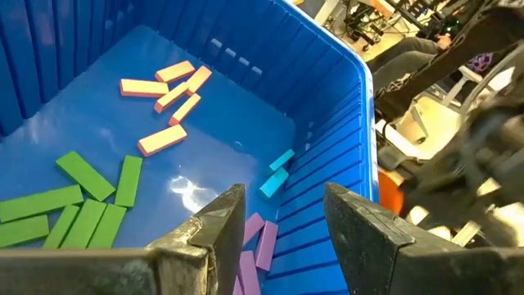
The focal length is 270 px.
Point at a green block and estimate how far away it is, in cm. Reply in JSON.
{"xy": [31, 205], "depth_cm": 22.4}
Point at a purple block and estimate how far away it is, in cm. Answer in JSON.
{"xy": [268, 238], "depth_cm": 33.4}
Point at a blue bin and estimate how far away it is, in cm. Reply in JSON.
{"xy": [286, 93], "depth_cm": 44.7}
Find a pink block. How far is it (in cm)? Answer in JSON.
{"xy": [254, 225], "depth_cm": 33.7}
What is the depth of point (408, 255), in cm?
5.6
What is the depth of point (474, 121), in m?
0.305
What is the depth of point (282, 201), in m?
0.382
